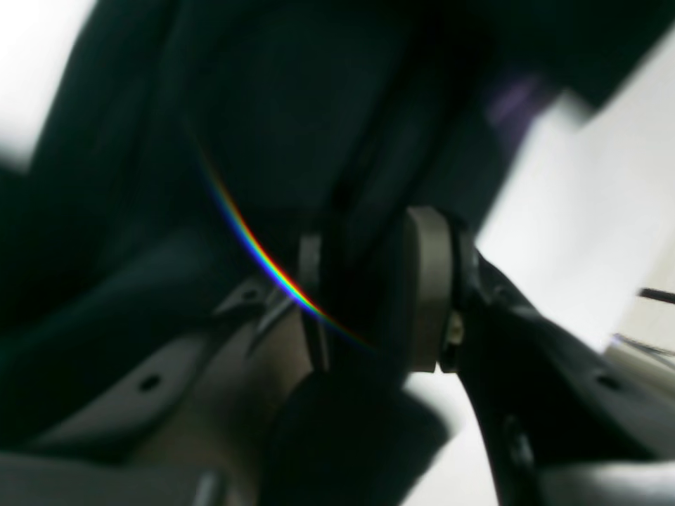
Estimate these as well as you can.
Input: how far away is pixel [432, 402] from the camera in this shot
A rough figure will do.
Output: Looks like 17 centimeters.
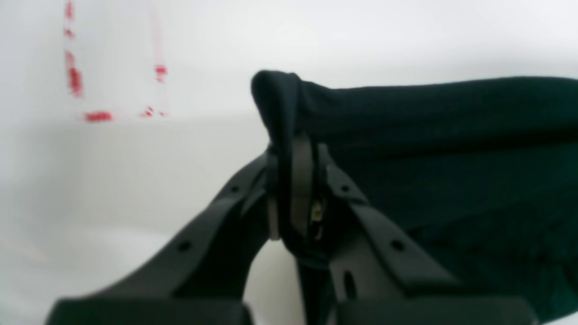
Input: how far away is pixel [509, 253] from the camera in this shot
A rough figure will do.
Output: Looks like 19 centimeters.
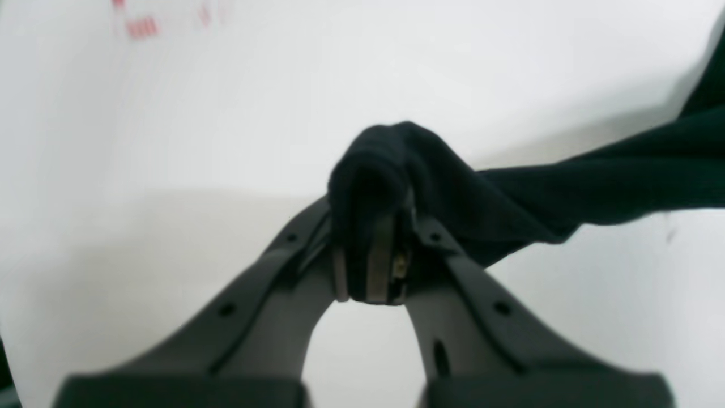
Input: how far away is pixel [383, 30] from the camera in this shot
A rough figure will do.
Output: Looks like 18 centimeters.
